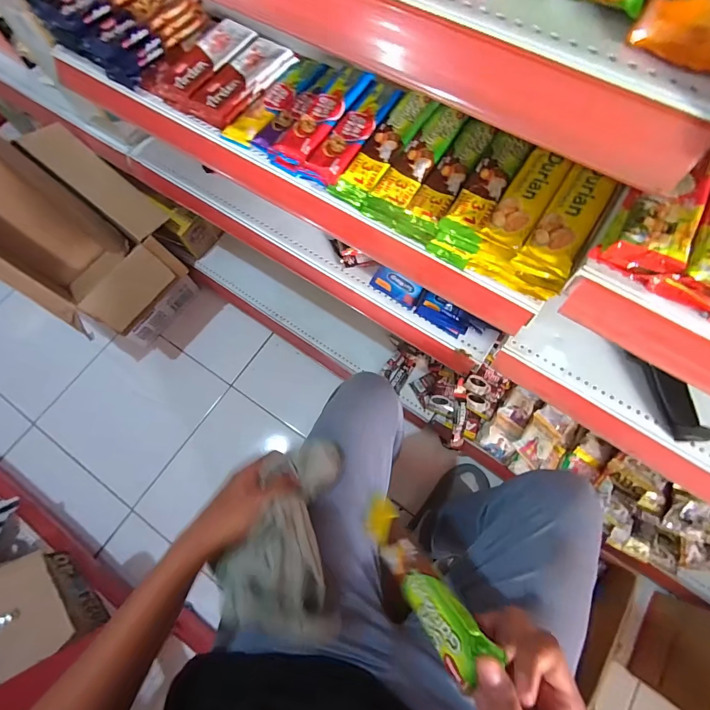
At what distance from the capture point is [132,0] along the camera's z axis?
54.2cm

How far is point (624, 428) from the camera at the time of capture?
51.1 cm

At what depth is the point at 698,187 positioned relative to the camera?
1.040ft

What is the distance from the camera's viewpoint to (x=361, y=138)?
0.482 metres

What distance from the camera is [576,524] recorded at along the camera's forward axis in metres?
0.457

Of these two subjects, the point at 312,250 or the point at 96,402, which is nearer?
the point at 312,250

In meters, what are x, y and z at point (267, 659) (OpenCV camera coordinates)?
(-0.100, 0.348, 0.414)

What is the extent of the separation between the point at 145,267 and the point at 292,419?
570mm

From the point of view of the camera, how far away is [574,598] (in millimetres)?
440

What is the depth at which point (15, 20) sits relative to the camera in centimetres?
64.9

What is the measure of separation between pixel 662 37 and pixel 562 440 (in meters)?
0.803

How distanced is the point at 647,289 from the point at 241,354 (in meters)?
1.080

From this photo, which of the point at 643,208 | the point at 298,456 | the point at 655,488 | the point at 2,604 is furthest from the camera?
the point at 655,488

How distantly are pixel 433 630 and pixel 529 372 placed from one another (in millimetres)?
380

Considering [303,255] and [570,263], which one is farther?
[303,255]

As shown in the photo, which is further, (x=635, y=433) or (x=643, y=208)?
(x=635, y=433)

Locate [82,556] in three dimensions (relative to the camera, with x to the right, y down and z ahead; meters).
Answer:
(-0.697, 0.514, 0.926)

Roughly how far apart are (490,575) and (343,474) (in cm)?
22.4

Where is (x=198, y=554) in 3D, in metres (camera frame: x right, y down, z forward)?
(-0.151, 0.192, 0.349)

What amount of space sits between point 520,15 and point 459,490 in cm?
85.6

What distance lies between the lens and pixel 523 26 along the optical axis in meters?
0.235

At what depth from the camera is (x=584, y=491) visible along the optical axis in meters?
0.483

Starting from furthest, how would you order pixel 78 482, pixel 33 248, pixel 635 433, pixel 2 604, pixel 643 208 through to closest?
pixel 78 482 → pixel 33 248 → pixel 2 604 → pixel 635 433 → pixel 643 208
